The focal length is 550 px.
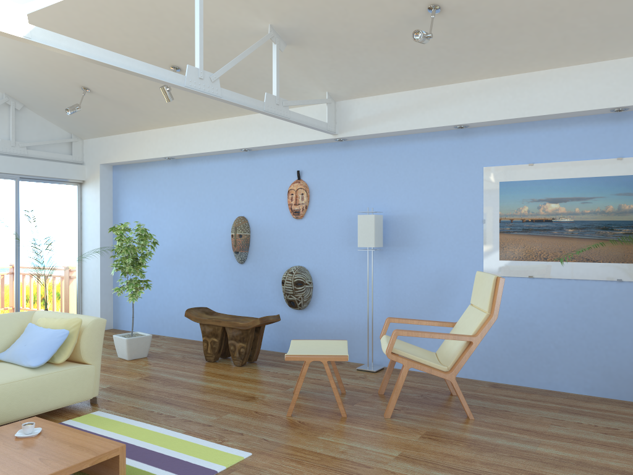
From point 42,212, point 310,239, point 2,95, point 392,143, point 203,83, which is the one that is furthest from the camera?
point 42,212

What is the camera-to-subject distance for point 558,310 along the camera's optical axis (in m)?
4.42

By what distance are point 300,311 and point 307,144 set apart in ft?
5.72

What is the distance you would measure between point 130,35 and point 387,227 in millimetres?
2926

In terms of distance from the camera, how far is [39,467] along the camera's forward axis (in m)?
2.49

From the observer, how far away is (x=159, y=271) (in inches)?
272

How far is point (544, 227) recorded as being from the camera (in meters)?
4.47

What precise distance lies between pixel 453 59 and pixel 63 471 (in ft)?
12.6

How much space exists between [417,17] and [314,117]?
165cm

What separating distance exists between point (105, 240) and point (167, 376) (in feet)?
10.1

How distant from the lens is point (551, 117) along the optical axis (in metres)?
4.37

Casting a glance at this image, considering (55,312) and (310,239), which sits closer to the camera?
(55,312)

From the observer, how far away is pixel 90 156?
7328 millimetres

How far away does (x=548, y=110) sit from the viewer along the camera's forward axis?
4.27 metres

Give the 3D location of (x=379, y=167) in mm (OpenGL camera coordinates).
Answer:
(609, 675, -5270)

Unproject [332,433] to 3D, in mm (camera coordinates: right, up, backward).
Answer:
(100, -1248, -3487)

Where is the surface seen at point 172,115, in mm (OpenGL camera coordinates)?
(-1632, 1386, -6224)

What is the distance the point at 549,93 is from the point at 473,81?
0.62 m

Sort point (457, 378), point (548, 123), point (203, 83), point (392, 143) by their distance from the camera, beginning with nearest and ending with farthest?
1. point (203, 83)
2. point (548, 123)
3. point (457, 378)
4. point (392, 143)

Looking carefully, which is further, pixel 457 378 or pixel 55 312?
pixel 457 378

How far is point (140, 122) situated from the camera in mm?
6555

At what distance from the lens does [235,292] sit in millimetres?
6246

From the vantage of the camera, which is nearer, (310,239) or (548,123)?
(548,123)
